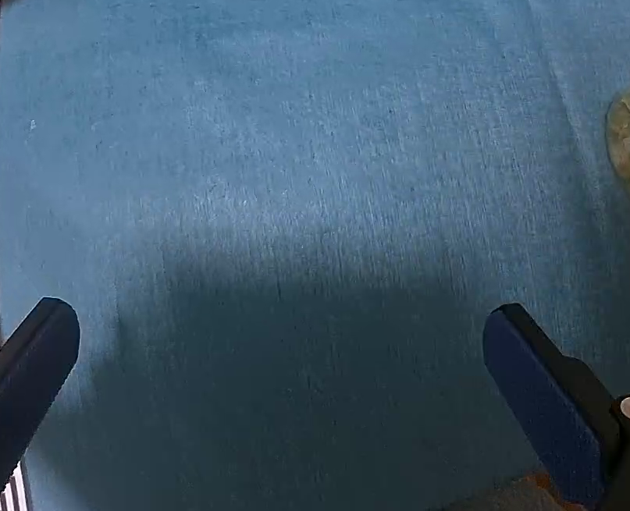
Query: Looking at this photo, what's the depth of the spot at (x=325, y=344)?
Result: Approximately 15.1 centimeters
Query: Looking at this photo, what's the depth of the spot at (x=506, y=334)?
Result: Approximately 10.3 centimeters
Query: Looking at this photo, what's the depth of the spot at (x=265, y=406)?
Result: Approximately 14.7 centimeters
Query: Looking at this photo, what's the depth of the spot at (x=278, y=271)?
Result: Approximately 15.2 centimeters
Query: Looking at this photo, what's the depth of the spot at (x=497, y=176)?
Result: Approximately 16.5 centimeters
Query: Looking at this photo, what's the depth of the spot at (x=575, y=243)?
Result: Approximately 16.6 centimeters
